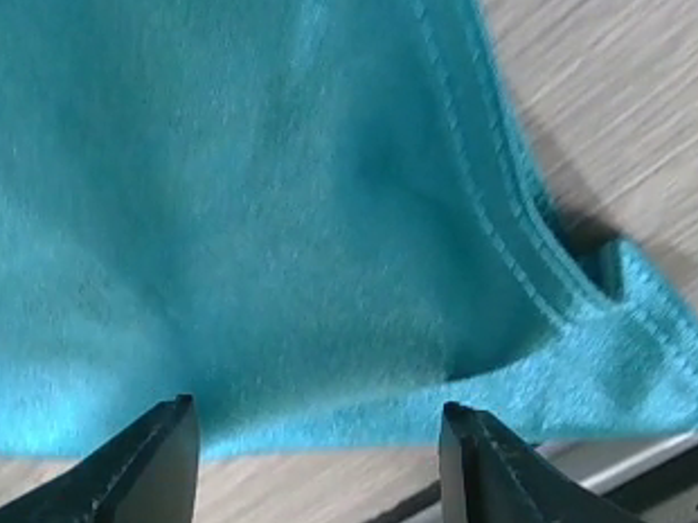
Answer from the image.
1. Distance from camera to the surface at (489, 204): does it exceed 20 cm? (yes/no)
no
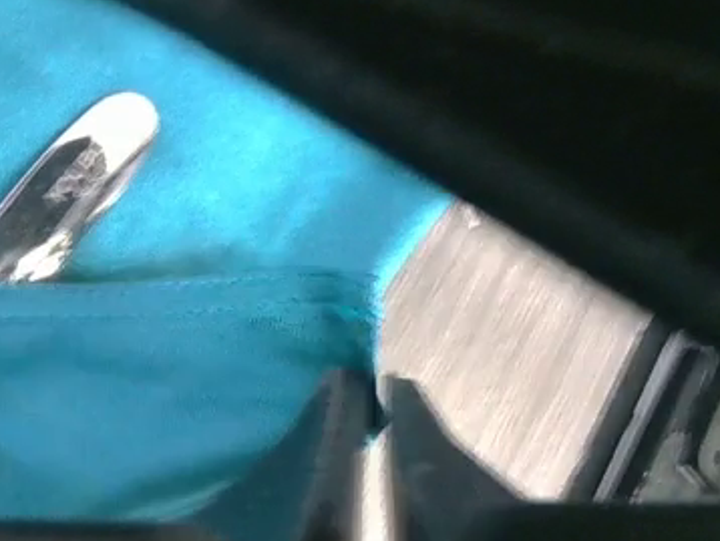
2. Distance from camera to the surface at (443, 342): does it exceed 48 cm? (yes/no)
no
